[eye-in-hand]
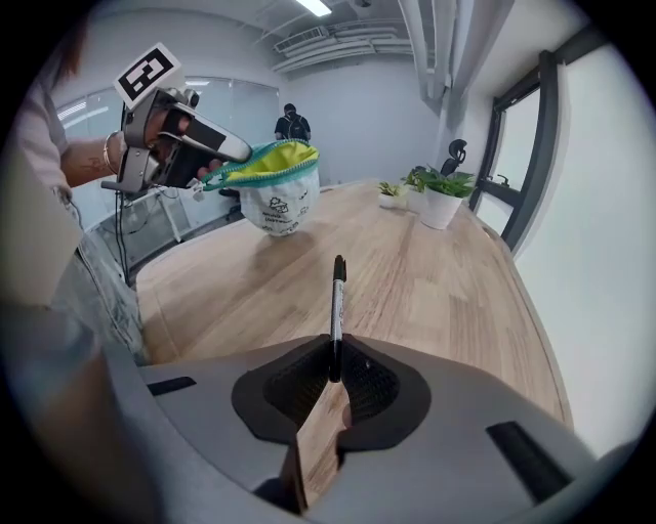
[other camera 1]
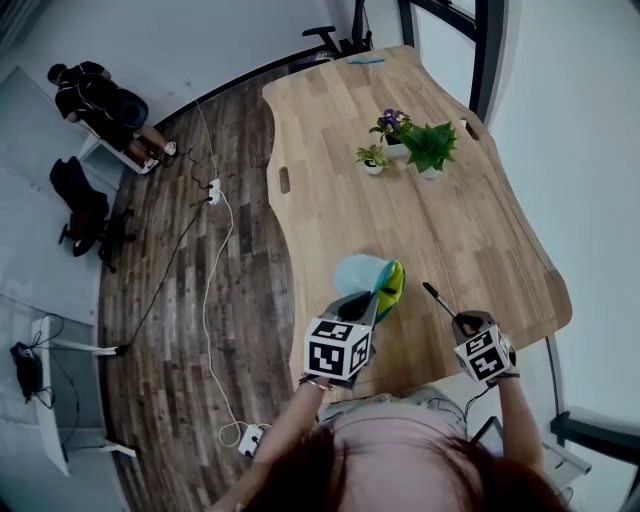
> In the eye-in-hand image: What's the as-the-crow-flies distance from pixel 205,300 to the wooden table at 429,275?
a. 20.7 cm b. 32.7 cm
b. 32.7 cm
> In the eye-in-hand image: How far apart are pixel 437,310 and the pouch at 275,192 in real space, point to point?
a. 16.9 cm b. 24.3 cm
b. 24.3 cm
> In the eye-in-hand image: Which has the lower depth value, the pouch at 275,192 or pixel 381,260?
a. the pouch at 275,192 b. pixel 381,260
a. the pouch at 275,192
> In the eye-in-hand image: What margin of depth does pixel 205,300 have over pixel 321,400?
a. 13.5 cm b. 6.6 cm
b. 6.6 cm
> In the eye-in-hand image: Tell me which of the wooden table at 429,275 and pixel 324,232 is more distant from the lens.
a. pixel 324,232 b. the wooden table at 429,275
a. pixel 324,232
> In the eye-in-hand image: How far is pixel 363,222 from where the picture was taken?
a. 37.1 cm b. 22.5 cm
a. 37.1 cm
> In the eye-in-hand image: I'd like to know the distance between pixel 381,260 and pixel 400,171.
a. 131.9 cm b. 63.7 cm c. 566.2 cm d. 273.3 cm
d. 273.3 cm
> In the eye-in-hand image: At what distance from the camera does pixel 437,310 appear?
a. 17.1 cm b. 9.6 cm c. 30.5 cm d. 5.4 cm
a. 17.1 cm
